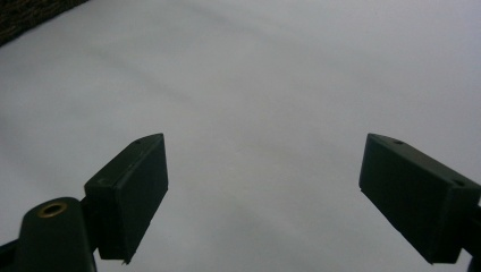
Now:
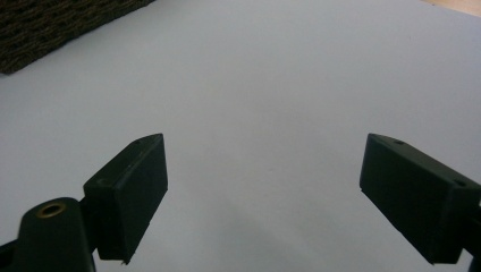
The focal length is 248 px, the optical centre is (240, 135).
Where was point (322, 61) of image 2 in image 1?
[290, 40]
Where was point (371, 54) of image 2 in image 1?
[338, 31]
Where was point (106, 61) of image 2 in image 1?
[67, 51]
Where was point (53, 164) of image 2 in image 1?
[14, 160]
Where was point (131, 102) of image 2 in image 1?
[94, 91]
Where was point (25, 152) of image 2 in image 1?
out of view
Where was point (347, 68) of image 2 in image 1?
[314, 46]
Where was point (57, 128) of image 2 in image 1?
[16, 122]
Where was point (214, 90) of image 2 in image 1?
[181, 74]
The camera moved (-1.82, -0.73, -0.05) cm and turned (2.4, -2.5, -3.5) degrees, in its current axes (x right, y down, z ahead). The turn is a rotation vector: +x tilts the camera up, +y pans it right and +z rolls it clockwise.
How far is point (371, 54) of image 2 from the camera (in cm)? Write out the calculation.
In image 1: (338, 31)
Lens distortion: small
With the camera's turn undone = (338, 31) rotated by (-2.4, 2.5, 3.5) degrees = (355, 48)
Disparity in x = 355 − 371 = -16 px
Pixels from centre = 355 − 240 = 115 px
Depth = (focal length × move right − pixels from centre × move ahead) / disparity = (248 × (-1.82) − 115 × (-0.05)) / (-16) = (-451.36 − (-5.75)) / (-16) = -445.61 / (-16) = 27.9 cm
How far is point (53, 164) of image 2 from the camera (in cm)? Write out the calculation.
In image 1: (14, 160)
Lens distortion: small
With the camera's turn undone = (14, 160) rotated by (-2.4, 2.5, 3.5) degrees = (31, 156)
Disparity in x = 31 − 53 = -22 px
Pixels from centre = 31 − 240 = -209 px
Depth = (focal length × move right − pixels from centre × move ahead) / disparity = (248 × (-1.82) − (-209) × (-0.05)) / (-22) = (-451.36 − 10.45) / (-22) = -461.81 / (-22) = 21.0 cm
